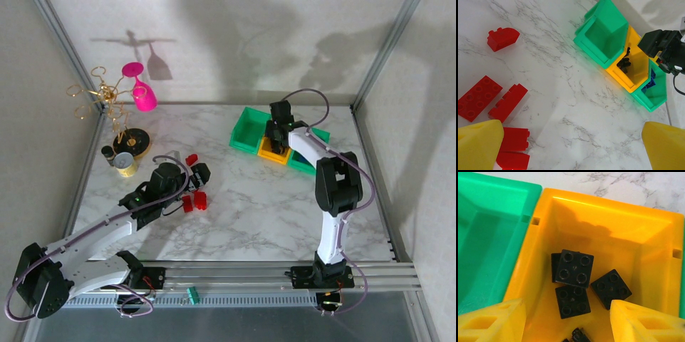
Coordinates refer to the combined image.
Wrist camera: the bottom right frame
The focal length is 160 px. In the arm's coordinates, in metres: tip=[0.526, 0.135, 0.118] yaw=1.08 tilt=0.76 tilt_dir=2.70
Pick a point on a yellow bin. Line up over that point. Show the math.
Yellow bin: at (600, 220)
Where the gripper would land: (572, 304)
Error right in the image ≈ 0.029 m
Error up in the image ≈ 0.075 m
Image right, in the arm's axes = (cos(yaw), sin(yaw)) = (cos(1.08), sin(1.08)) = (0.471, 0.882)
Image up, in the arm's axes = (-sin(yaw), cos(yaw)) = (-0.882, 0.471)
Move = error right × image right + error up × image up = 0.029 × (0.471, 0.882) + 0.075 × (-0.882, 0.471) = (-0.052, 0.061) m
Target = tip + move = (0.526, 0.135) + (-0.052, 0.061) = (0.474, 0.196) m
Length of the move = √((-0.052)² + 0.061²) = 0.080 m
Lined up before moving (within 0.02 m)? 0.080 ≥ 0.02, so no
